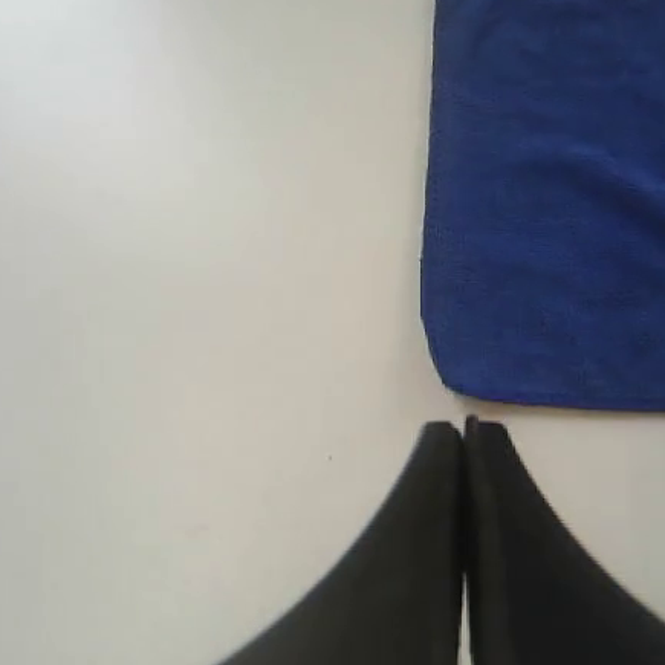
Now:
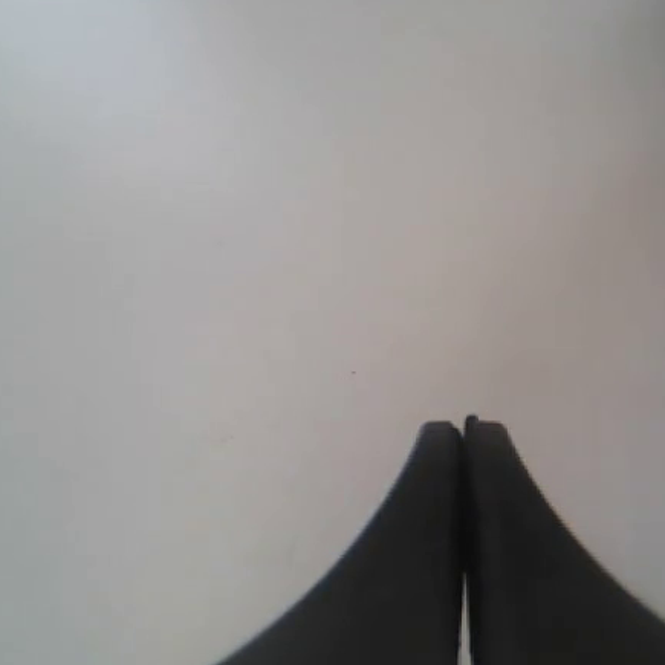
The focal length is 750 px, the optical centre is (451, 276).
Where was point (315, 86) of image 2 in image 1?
[293, 161]
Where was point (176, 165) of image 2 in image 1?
[151, 245]
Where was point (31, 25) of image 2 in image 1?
[6, 102]
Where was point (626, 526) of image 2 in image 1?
hidden
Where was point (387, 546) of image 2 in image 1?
on the gripper
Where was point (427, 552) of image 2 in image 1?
on the gripper
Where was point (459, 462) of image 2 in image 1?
on the gripper
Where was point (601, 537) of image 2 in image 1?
hidden
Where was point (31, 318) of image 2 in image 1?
out of view
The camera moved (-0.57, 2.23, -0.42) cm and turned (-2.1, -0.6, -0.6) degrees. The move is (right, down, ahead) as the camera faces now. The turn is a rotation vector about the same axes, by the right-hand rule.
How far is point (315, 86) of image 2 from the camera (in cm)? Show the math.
Same point in image 1: (293, 161)
Lens distortion: small
Without the rotation = (293, 161) rotated by (2.1, 0.6, 0.6) degrees = (302, 131)
Shift in y = 131 - 86 = 45 px
Pixels from centre = 131 - 276 = -145 px
Depth = (focal length · move down - pixels from centre · move ahead) / shift = (750 · 2.23 - (-145) · (-0.42)) / 45 = (1672.5 - 60.9) / 45 = 1611.6 / 45 = 35.8 cm
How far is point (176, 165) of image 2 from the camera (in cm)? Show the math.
Same point in image 1: (151, 245)
Lens distortion: small
Without the rotation = (151, 245) rotated by (2.1, 0.6, 0.6) degrees = (160, 214)
Shift in y = 214 - 165 = 49 px
Pixels from centre = 214 - 276 = -62 px
Depth = (focal length · move down - pixels from centre · move ahead) / shift = (750 · 2.23 - (-62) · (-0.42)) / 49 = (1672.5 - 26.04) / 49 = 1646.46 / 49 = 33.6 cm
